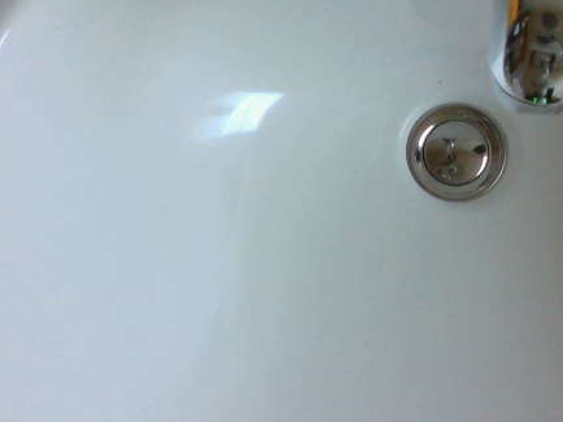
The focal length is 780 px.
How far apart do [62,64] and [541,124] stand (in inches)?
8.36

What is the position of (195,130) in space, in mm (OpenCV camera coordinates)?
(-39, -36, 357)

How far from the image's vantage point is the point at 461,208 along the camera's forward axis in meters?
0.35

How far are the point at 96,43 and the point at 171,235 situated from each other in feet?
0.29

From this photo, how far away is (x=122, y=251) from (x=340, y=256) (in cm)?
9.7

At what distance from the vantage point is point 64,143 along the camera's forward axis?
0.34m

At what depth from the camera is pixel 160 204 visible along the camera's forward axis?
0.35 meters

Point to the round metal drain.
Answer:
(458,152)

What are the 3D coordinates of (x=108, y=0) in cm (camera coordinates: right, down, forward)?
(-7.6, -9.2, 35.0)

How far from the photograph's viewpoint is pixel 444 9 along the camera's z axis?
348 mm

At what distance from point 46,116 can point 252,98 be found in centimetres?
8.9

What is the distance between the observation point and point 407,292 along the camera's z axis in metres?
0.35

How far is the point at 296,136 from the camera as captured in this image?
0.36 meters

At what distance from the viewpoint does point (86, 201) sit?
0.35 meters

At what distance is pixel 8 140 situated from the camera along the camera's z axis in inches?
13.39
